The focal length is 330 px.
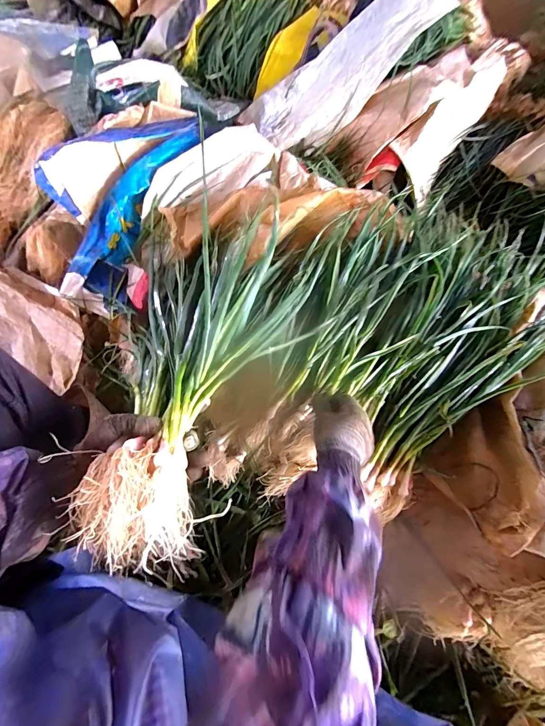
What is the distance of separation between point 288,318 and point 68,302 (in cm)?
47.5

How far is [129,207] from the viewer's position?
677 millimetres

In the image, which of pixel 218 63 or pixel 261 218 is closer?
pixel 261 218

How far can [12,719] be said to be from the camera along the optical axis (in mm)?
204

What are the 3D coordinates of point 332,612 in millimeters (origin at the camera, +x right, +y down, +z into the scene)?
(47, 196, 259)

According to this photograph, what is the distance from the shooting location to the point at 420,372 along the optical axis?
543 millimetres

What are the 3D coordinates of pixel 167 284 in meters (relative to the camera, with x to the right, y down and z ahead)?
(-0.187, -0.140, 0.590)

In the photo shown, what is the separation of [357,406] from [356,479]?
10.1 cm

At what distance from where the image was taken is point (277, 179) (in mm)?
742

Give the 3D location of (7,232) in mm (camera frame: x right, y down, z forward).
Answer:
(-646, -318, 805)

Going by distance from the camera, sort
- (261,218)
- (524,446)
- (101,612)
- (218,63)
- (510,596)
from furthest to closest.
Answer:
(218,63), (261,218), (524,446), (510,596), (101,612)

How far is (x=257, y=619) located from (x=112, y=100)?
1.005 metres

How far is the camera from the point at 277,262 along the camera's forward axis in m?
0.555

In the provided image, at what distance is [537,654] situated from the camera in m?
0.410

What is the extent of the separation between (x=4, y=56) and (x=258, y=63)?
69.5cm

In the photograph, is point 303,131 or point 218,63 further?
point 218,63

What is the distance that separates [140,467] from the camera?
30.6cm

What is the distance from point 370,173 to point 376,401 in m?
0.719

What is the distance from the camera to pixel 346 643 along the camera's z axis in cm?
24.3

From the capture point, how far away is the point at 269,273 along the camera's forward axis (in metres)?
0.549

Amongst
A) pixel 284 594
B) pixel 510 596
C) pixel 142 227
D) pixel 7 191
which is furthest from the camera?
pixel 7 191

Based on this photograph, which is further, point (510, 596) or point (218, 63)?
point (218, 63)

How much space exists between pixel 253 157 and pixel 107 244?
0.380m
